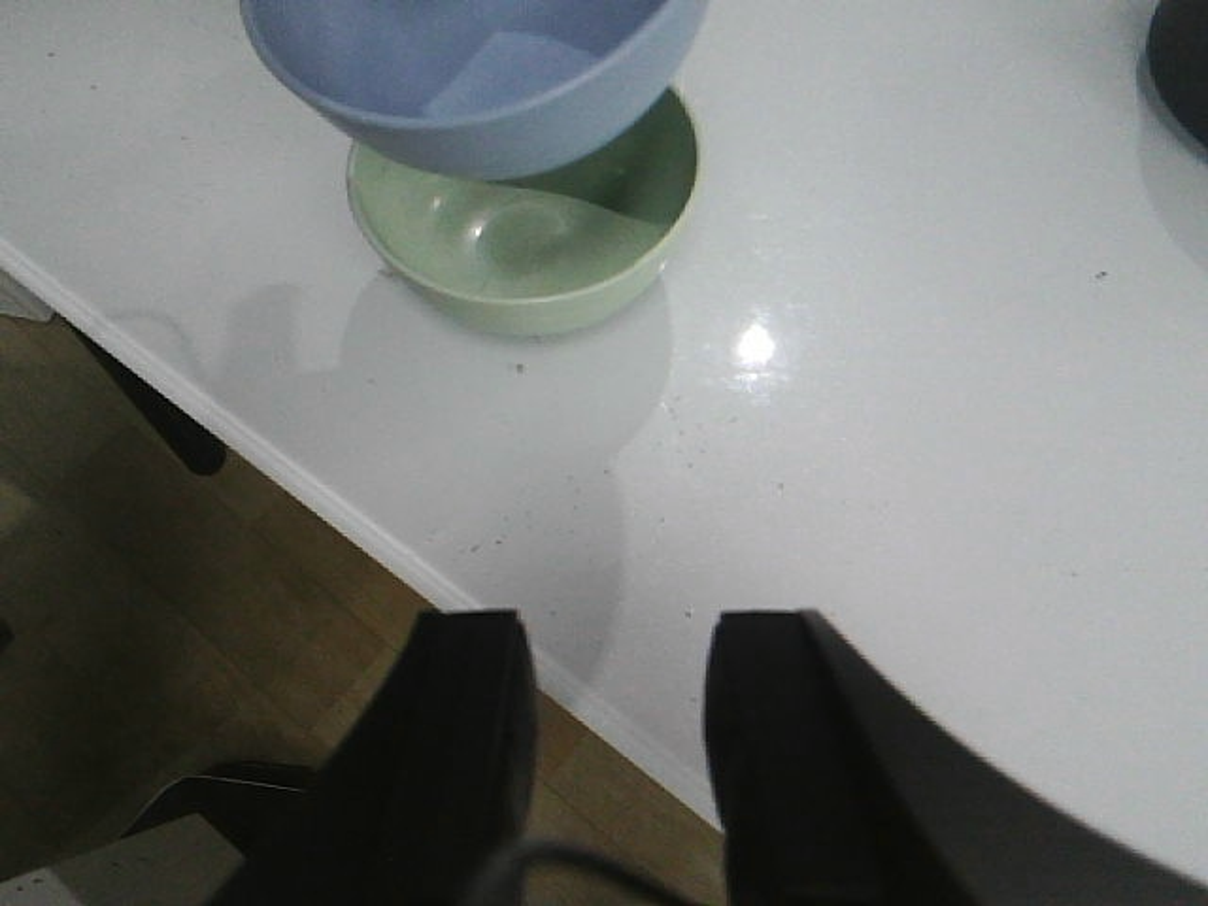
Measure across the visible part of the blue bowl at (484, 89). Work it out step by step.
True size ≈ 10.5 cm
Opposite edges: (291, 89), (663, 89)
Size in the image = 663 − 291 = 372 px
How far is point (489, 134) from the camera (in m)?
0.251
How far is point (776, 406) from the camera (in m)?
0.367
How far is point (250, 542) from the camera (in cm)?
115.7
